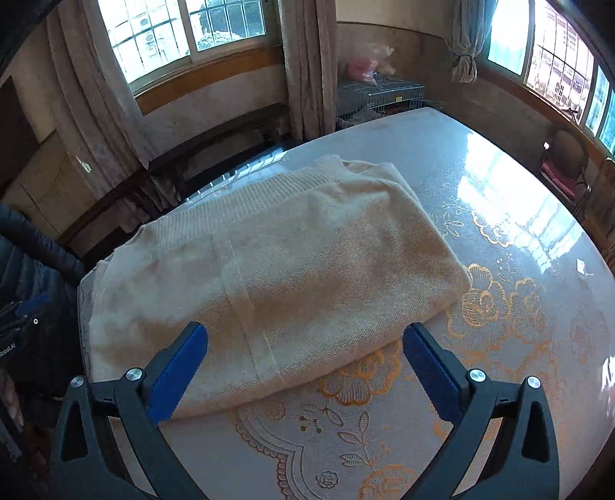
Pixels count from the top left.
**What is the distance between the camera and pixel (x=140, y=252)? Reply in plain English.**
Pixel (x=140, y=252) has a depth from the camera of 31.9 cm.

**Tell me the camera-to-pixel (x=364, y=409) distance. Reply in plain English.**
Pixel (x=364, y=409) is at a depth of 20.5 cm.

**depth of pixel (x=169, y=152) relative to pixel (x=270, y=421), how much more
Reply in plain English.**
The extra depth of pixel (x=169, y=152) over pixel (x=270, y=421) is 107.3 cm.

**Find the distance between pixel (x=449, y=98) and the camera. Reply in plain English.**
The estimated depth of pixel (x=449, y=98) from the camera is 167.6 cm.

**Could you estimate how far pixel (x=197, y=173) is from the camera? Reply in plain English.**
From the lens, pixel (x=197, y=173) is about 155.9 cm away.

